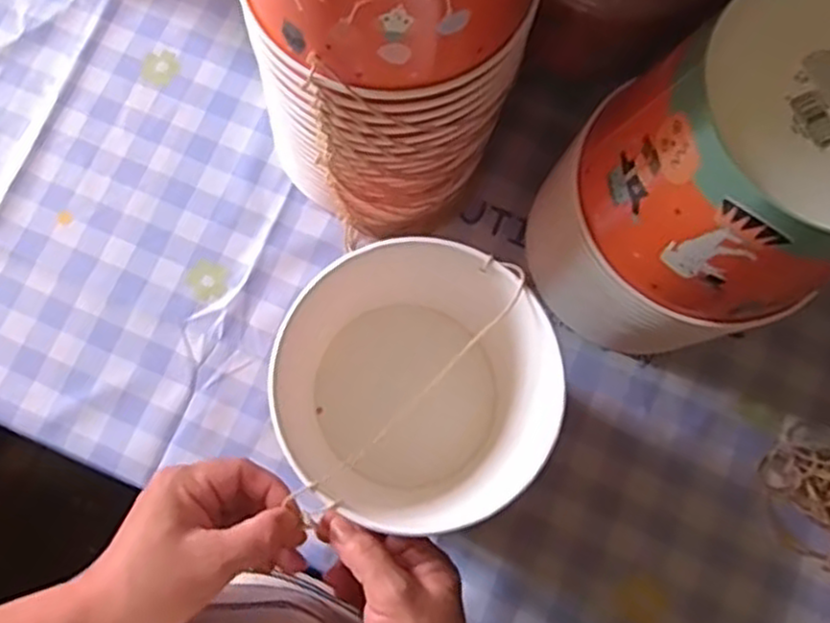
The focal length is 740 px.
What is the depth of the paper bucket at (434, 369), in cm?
47.9
